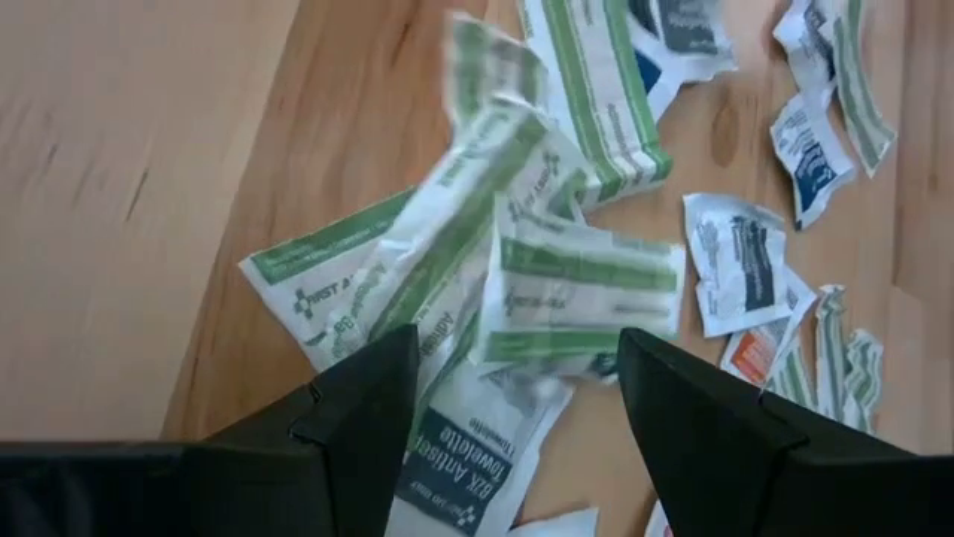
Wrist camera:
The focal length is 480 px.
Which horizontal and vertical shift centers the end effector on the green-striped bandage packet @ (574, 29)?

right by 17 millimeters; up by 74 millimeters

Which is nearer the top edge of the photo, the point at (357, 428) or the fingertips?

the fingertips

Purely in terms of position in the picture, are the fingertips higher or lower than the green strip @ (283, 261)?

lower

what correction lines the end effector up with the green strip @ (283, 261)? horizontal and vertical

left by 51 millimeters; up by 23 millimeters

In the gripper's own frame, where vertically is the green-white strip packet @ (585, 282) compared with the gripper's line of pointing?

up by 6 millimeters

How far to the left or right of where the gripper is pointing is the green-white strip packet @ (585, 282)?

right by 19 millimeters

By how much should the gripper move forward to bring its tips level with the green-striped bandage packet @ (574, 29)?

60 millimeters

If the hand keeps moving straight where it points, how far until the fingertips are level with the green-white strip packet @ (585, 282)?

31 millimeters

